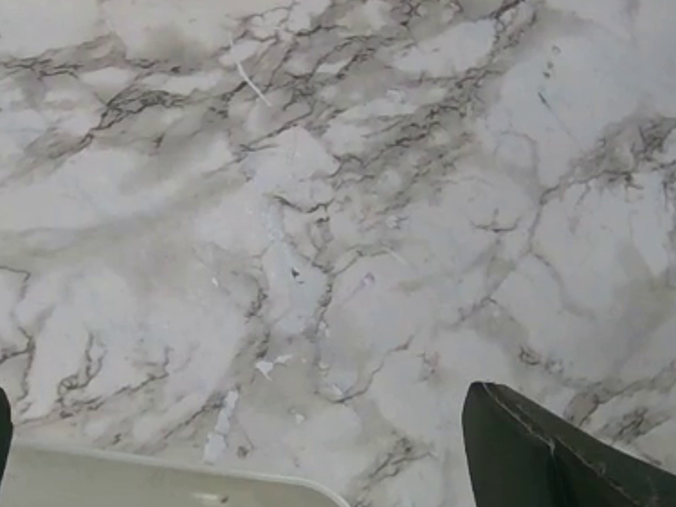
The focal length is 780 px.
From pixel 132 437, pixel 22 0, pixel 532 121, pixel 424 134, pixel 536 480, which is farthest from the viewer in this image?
pixel 532 121

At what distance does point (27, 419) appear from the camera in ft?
0.959

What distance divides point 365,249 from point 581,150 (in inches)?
6.36

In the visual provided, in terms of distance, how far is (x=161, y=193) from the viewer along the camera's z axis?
1.115 ft

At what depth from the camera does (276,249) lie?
0.359 metres

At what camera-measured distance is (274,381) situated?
344 mm

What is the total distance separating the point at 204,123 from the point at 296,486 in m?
0.177

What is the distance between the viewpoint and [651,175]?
0.487 meters

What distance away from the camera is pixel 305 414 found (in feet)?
1.137

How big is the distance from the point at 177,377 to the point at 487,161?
0.208m

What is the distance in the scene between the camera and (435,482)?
1.213 ft

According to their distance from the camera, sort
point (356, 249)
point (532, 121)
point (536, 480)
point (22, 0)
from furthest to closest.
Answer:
point (532, 121)
point (356, 249)
point (22, 0)
point (536, 480)

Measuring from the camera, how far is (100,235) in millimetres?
323

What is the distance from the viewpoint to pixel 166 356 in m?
0.324

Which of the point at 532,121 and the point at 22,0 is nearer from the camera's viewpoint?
the point at 22,0

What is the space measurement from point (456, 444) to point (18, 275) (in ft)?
0.713

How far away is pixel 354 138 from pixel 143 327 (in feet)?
0.474

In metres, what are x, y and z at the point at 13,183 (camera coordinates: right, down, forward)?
(-0.133, -0.029, 0.312)

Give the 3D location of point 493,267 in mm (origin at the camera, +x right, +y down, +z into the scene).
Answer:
(80, 8, 415)

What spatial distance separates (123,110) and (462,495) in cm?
23.8

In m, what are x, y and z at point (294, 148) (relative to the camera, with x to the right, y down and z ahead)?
(-0.021, -0.049, 0.376)

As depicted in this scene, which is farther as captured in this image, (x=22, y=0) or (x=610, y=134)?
(x=610, y=134)

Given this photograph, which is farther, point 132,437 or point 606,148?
point 606,148
